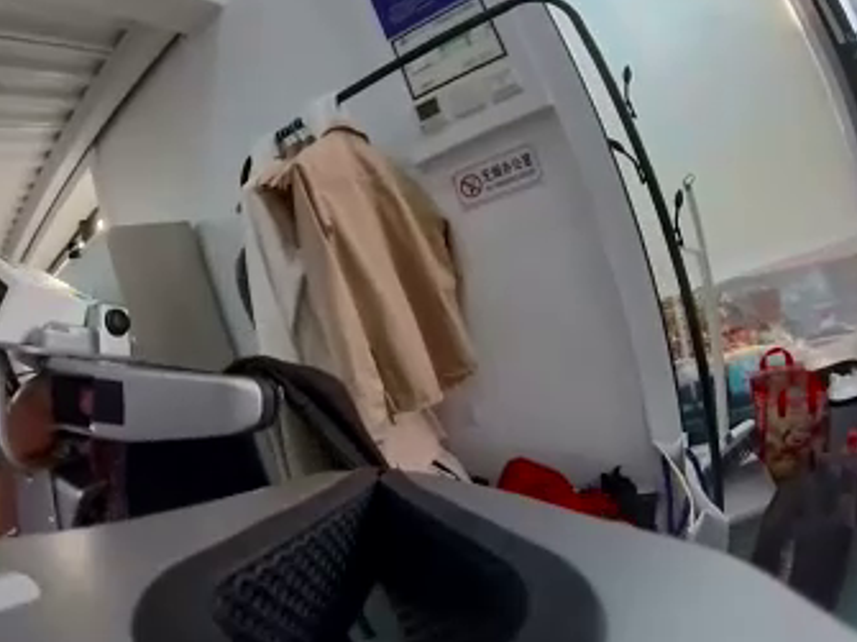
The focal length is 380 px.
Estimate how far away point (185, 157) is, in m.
1.601
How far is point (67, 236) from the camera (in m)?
2.790
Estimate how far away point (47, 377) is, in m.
0.148
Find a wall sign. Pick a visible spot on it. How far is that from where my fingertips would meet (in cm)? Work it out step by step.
Where the fingertips would meet: pixel (369, 465), depth: about 10.7 cm
Wall sign: pixel (507, 172), depth: about 105.8 cm
Forward = object depth - fingertip depth = 105.8 - 10.7 = 95.1 cm
Right of the fingertips: about 33.4 cm
Down from the fingertips: about -37.1 cm
Distance = sqrt(forward^2 + right^2 + down^2) = sqrt(95.1^2 + 33.4^2 + (-37.1)^2) = 107.4 cm
